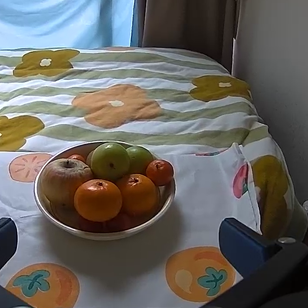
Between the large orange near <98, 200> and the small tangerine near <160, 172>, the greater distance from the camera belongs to the small tangerine.
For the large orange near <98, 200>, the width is 6.0 cm.
